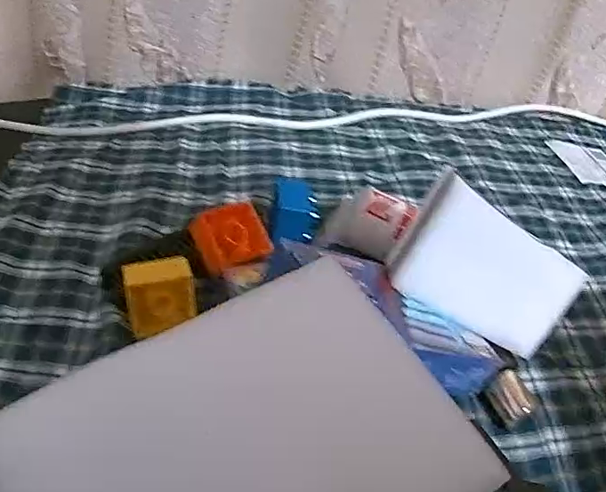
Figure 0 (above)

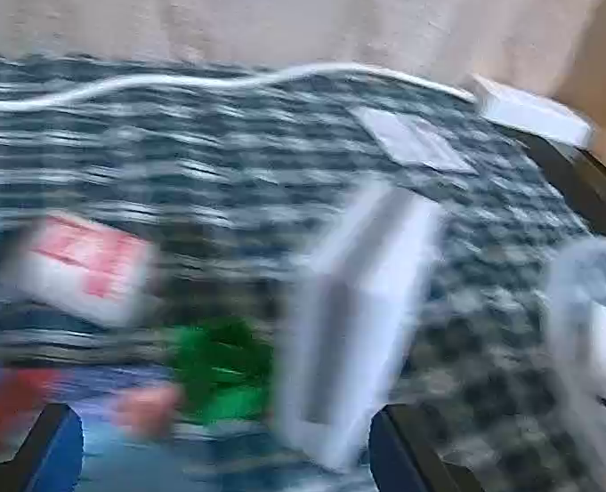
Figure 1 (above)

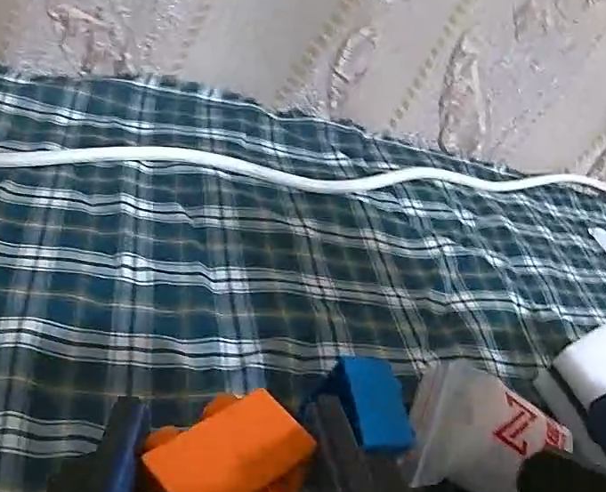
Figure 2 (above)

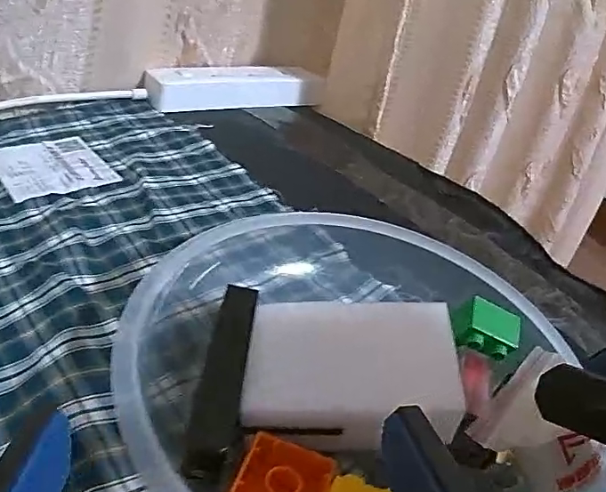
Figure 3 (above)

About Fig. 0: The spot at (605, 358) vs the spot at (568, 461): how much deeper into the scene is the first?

The gap is 6 cm.

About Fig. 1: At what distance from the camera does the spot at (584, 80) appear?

Estimated at 56 cm.

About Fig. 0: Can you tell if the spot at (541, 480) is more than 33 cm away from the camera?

no

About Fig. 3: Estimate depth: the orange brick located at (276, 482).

That's 18 cm.

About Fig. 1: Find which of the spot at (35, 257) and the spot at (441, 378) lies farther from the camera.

The spot at (441, 378) is deeper.

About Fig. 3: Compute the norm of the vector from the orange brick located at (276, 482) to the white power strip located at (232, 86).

The distance is about 40 cm.

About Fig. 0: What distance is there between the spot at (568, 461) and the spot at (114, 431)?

22 cm

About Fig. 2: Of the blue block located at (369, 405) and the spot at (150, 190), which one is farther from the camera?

The spot at (150, 190) is deeper.

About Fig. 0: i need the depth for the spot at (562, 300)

It's roughly 24 cm from the lens.

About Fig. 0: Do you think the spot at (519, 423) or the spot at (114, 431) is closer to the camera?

The spot at (114, 431) is nearer.

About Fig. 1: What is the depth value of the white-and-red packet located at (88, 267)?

Estimated at 18 cm.

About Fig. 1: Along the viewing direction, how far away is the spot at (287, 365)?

Around 16 cm.

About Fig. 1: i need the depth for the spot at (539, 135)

Maybe 54 cm.

